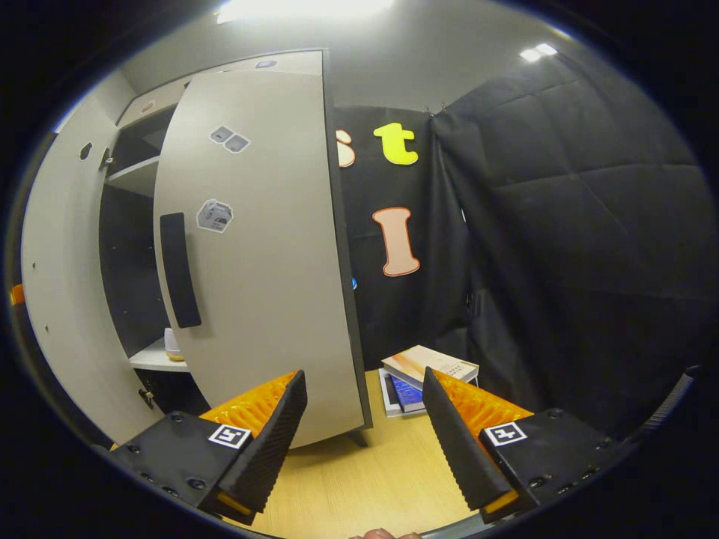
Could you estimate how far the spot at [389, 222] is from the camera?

0.920m or so.

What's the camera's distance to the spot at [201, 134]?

It's 0.229m away.

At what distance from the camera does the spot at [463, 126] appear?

That's 0.826m.

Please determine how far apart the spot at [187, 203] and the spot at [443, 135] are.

They're about 1.182m apart.

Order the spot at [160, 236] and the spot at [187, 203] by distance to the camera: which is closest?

It looks like the spot at [160, 236] is nearer.

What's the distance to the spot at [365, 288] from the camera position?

Around 0.867m.

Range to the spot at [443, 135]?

Looks like 0.968m.

